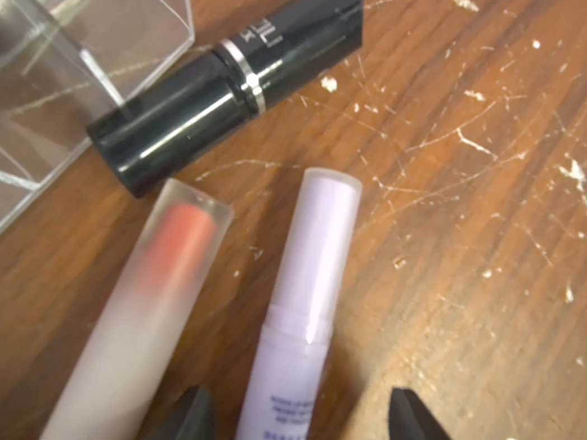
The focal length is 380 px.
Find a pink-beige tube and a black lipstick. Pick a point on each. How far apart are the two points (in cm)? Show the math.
Pink-beige tube: at (92, 426), depth ≈ 8.1 cm
Black lipstick: at (174, 121), depth ≈ 9.3 cm
Difference in the image plane ≈ 6.4 cm
Depth difference = 9.3 − 8.1 = 1.2 cm
Total distance = √(difference in the image plane² + depth difference²) = √(6.4² + 1.2²) = 6.5 cm
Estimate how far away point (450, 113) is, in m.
0.129
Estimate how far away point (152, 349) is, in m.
0.087
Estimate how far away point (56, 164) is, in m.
0.101
